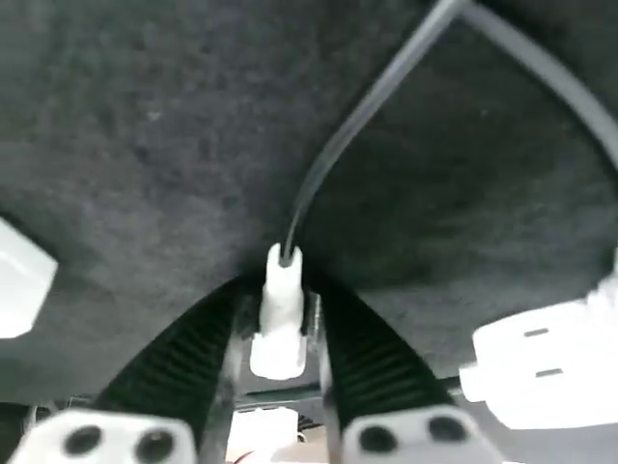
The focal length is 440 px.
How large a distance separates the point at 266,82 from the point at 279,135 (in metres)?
0.01

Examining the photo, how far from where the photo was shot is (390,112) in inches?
2.79

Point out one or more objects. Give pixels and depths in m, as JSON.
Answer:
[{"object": "white plug", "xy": [280, 333], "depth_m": 0.114}]

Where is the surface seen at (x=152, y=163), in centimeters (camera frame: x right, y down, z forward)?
(-2.8, -1.2, 8.2)

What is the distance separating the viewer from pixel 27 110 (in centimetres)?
7.2

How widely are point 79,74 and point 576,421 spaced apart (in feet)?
0.48

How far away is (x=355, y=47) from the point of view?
0.06 m

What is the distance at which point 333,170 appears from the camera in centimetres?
8.2

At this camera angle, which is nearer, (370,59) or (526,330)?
(370,59)

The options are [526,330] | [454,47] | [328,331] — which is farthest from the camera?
[526,330]

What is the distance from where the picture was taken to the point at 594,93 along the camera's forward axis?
66mm

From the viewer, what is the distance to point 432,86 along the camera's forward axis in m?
0.07

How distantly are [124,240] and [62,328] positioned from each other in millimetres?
68

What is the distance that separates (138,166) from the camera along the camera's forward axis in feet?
0.27

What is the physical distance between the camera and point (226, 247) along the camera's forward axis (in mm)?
106

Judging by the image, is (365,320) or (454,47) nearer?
(454,47)

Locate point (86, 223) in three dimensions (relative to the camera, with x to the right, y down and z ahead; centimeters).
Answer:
(-4.9, 0.0, 9.9)

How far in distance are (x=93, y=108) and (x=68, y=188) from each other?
0.081 feet
